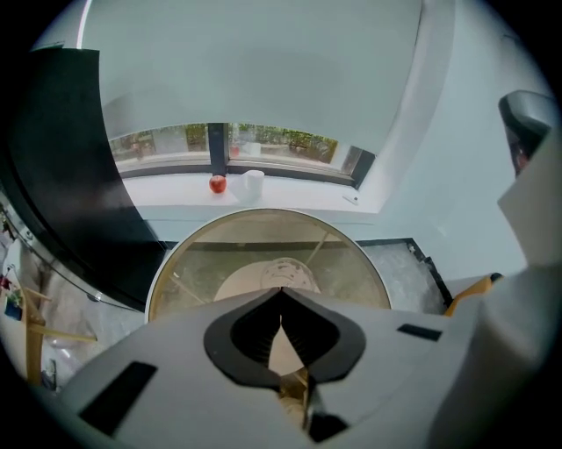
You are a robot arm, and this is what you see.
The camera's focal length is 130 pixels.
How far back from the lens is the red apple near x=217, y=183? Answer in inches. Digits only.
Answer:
21.3
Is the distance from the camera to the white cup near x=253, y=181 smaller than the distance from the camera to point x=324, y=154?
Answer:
Yep.
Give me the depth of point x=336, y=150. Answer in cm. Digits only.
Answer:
81.6
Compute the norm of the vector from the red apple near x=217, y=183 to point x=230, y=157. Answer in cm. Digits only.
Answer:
29.2
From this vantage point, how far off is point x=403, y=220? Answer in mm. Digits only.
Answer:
824
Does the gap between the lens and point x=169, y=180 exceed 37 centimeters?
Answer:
Yep.
